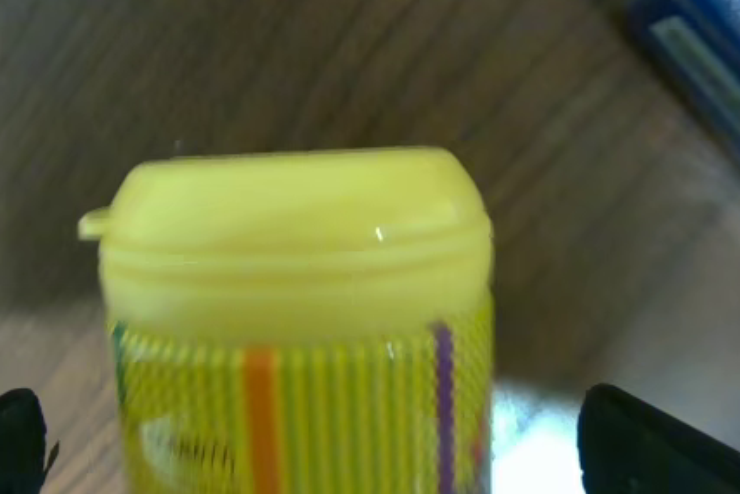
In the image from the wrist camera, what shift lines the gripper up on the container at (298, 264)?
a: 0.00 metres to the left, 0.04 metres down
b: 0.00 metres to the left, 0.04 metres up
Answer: b: 0.00 metres to the left, 0.04 metres up
